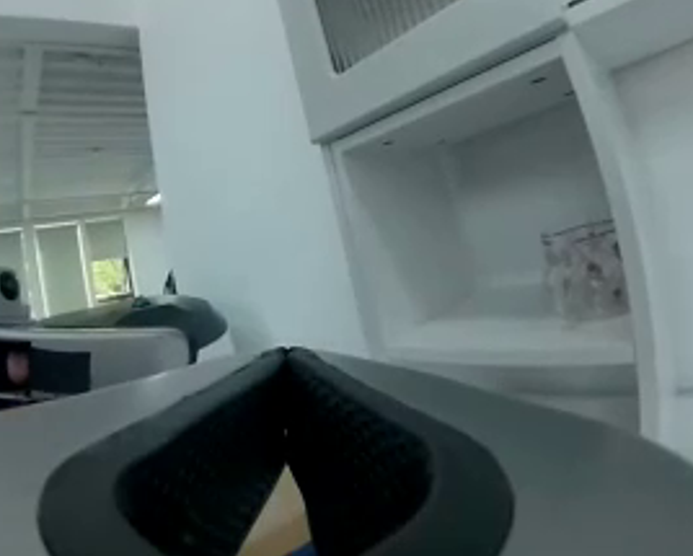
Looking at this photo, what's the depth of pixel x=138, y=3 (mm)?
1428 mm

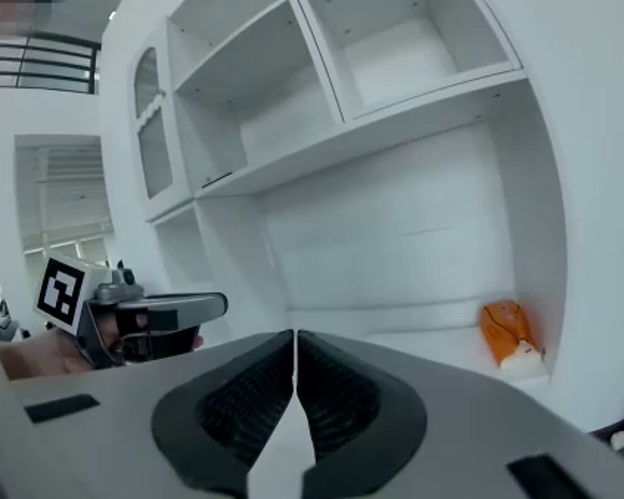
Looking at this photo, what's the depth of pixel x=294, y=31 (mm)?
378 mm

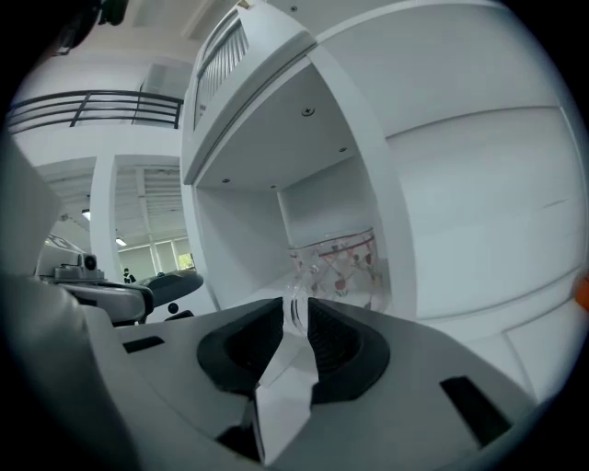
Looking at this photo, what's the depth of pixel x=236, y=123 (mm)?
127 mm

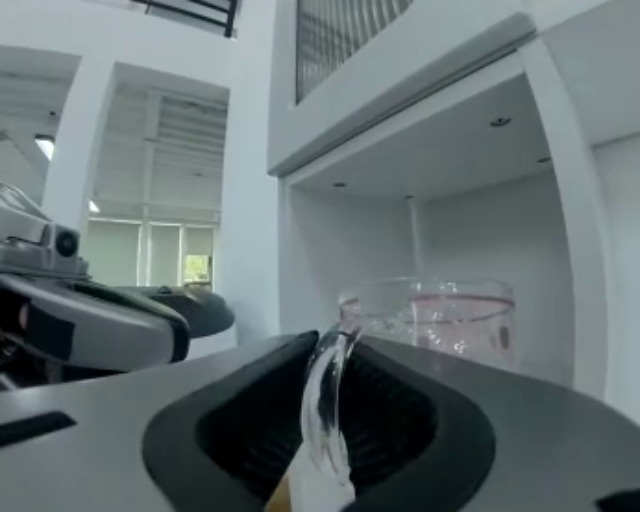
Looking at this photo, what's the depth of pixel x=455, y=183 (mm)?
319 mm

